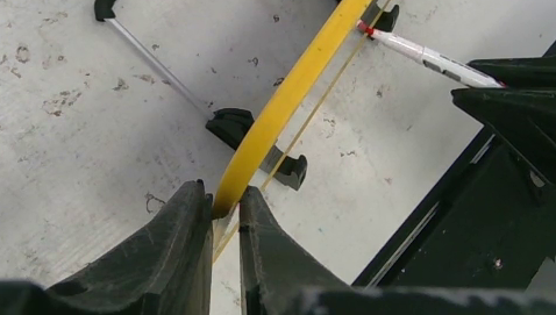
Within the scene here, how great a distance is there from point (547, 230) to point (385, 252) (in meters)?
0.224

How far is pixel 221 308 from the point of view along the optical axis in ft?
1.060

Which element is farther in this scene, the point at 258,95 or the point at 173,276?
the point at 258,95

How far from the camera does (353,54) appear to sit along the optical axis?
0.389 metres

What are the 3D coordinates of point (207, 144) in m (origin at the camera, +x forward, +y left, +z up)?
(0.319, 0.045, 0.008)

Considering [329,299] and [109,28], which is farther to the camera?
[109,28]

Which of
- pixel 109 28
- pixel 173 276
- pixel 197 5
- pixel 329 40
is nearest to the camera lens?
pixel 173 276

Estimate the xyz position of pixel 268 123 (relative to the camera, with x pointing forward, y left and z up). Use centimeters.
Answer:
(11.2, 0.2, 0.8)

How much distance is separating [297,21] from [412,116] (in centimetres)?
13.5

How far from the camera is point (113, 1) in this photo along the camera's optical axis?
278mm

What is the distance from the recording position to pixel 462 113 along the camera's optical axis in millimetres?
466

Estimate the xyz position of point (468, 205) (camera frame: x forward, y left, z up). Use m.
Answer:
(0.462, -0.168, -0.042)

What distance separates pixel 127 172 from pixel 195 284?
0.196 m

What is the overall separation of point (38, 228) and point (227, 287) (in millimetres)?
123

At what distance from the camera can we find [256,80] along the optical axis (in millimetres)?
341

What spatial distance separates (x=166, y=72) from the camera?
0.301 m

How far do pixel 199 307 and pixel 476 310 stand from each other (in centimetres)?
9.2

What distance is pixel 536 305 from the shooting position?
0.036m

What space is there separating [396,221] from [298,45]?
163 millimetres

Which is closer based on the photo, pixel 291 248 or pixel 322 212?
pixel 291 248

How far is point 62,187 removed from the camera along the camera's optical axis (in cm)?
26.8

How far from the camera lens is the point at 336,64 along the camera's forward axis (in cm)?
38.3

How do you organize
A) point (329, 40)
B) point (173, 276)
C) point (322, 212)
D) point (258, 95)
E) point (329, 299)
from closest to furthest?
point (329, 299), point (173, 276), point (329, 40), point (258, 95), point (322, 212)
